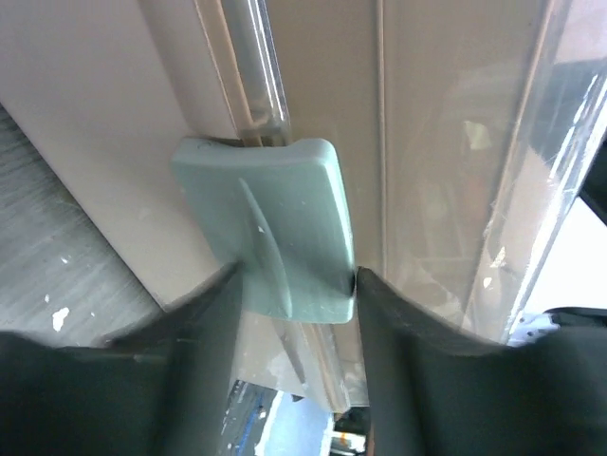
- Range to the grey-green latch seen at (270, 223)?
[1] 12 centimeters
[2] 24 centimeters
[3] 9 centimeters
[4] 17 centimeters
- [1] 12 centimeters
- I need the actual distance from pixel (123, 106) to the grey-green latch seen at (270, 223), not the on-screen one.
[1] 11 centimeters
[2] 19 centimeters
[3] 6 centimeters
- [3] 6 centimeters
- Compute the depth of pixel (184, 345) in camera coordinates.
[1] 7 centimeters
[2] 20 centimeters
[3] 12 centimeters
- [1] 7 centimeters
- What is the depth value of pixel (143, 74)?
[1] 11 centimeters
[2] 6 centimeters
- [1] 11 centimeters
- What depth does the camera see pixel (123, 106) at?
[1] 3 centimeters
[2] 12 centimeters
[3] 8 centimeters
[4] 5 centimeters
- [2] 12 centimeters
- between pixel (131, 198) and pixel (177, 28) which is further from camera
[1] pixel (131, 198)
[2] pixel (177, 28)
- [1] pixel (131, 198)
